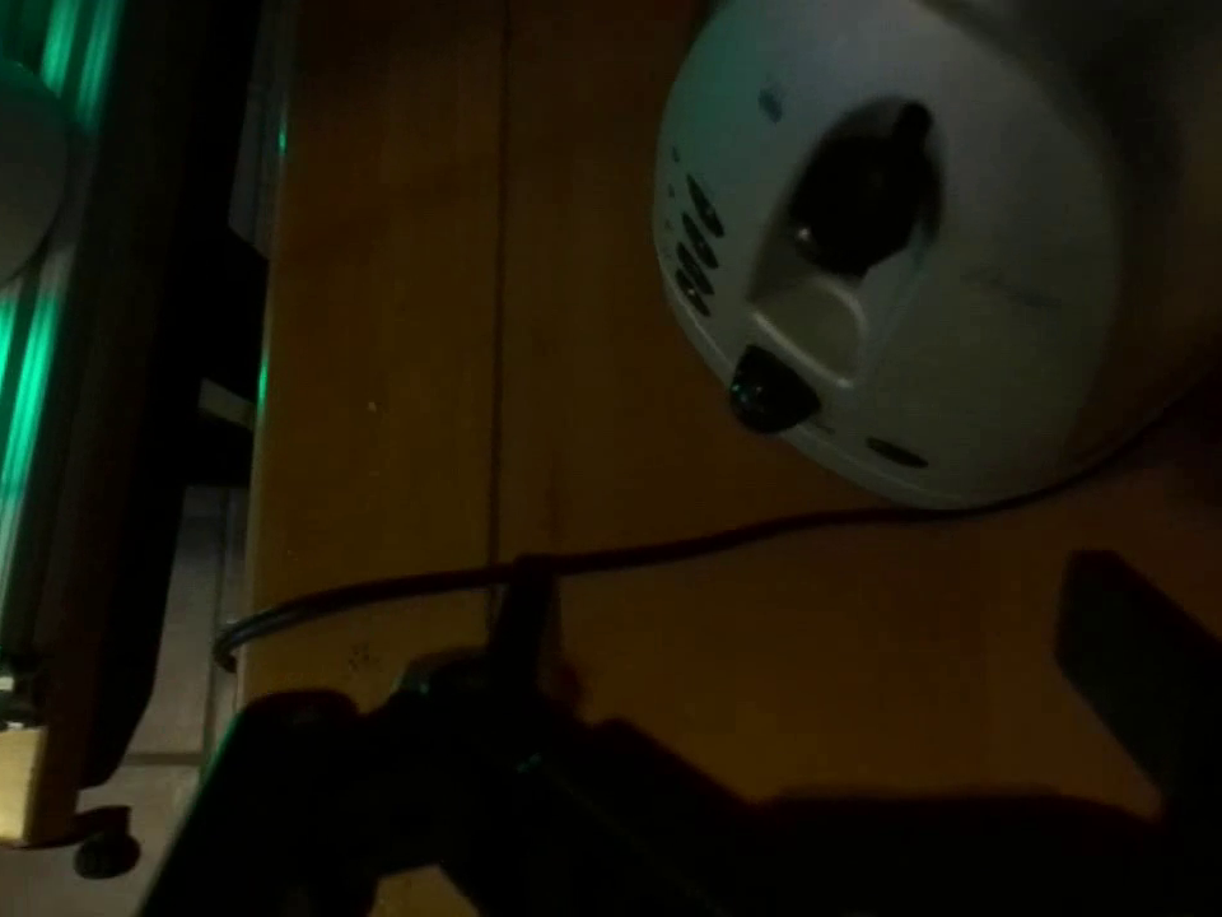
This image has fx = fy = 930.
**Question:** Planning a pinch grasp on the black round knob at (772, 396): how wide is it, in m? Leave out the unit.
**Answer:** 0.021

**Question:** For this image, determine the depth of the black round knob at (772, 396). Report lengths in m. Leave out the unit.
**Answer:** 0.236

